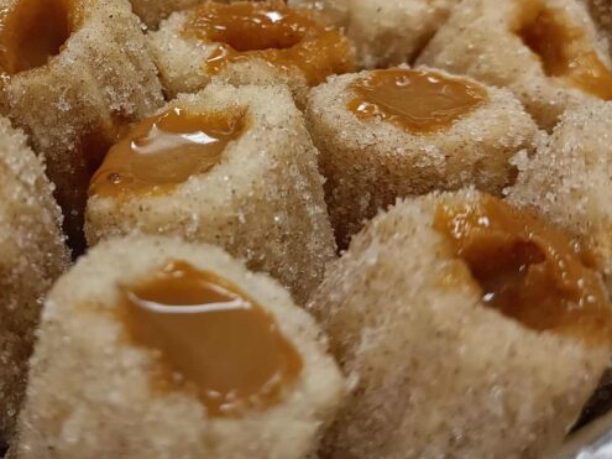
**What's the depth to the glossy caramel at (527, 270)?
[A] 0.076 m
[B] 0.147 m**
[B]

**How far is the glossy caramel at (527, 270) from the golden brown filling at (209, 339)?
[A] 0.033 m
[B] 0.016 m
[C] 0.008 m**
[A]

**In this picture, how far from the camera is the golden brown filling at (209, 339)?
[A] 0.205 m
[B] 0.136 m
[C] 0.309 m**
[B]

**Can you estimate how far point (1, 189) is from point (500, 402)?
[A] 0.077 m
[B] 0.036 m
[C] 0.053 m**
[C]

